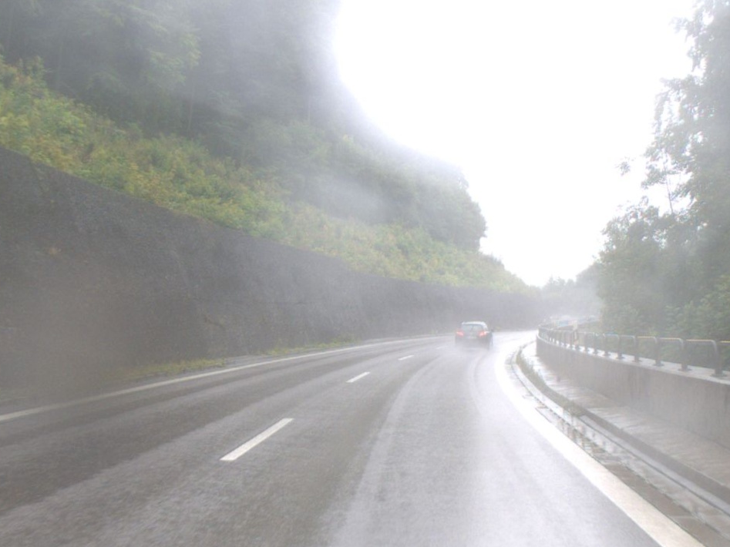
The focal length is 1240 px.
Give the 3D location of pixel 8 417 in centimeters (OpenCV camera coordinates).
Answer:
(-527, 203, 1871)

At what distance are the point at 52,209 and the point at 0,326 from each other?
21.1ft

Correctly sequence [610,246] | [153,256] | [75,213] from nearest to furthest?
[75,213] < [153,256] < [610,246]

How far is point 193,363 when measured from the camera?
3556cm

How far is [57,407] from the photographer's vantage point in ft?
68.5

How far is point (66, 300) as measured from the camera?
92.0ft

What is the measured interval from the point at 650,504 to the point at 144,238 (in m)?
28.9

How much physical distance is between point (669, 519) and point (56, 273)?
2079 cm

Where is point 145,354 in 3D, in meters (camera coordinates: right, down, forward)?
(-5.75, 2.05, 32.97)

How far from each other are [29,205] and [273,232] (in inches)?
1521

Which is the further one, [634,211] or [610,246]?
[610,246]

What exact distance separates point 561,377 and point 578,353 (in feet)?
2.94

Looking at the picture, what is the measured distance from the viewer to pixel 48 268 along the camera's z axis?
91.1 ft

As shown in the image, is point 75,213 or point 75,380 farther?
point 75,213

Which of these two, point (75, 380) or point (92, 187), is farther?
point (92, 187)

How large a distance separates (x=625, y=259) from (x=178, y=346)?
67.7 feet

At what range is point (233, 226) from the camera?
5577 cm

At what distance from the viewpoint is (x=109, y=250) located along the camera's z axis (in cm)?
3362

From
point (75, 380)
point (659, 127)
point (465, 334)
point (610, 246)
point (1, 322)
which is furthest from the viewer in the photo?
point (465, 334)

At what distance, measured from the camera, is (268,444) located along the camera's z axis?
15.9 metres

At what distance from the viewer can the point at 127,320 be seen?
107 ft

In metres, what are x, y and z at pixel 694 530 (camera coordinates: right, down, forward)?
(2.44, 1.82, 9.06)

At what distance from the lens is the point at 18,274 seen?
1020 inches
